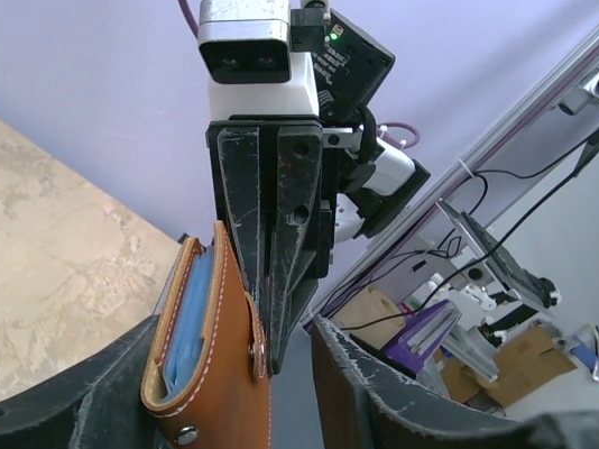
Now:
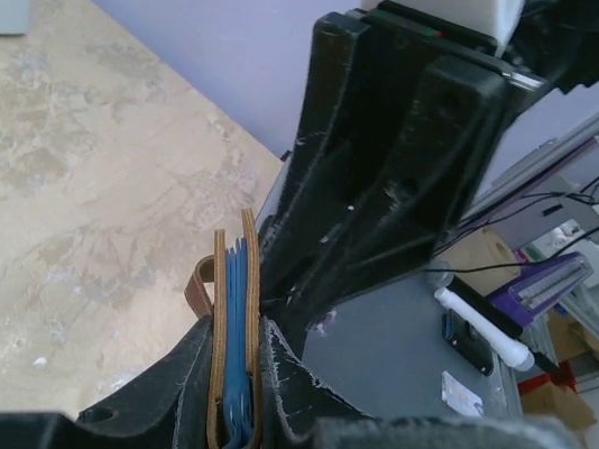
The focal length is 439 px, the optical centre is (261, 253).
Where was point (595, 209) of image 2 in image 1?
[451, 261]
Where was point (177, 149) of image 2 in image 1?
[74, 240]
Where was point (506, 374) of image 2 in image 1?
hidden
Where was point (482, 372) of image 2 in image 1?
hidden
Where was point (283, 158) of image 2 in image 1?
[180, 241]
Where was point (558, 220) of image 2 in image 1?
[426, 274]
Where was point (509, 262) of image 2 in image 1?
[394, 313]
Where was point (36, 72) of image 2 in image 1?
out of view
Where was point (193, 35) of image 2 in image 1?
[84, 134]
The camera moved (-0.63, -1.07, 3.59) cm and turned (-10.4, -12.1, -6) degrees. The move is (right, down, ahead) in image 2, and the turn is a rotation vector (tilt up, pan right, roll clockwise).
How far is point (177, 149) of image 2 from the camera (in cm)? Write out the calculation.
In image 1: (74, 240)
Lens distortion: small
Corrected for the turn = (74, 240) rotated by (10.4, 12.1, 6) degrees = (179, 148)
Parallax in x = 179 - 177 = 2 px, too small to triangulate
Estimated depth ≈ 60.9 cm
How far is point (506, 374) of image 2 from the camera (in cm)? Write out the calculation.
In image 1: hidden, so can't triangulate
Estimated depth ≈ 81.7 cm
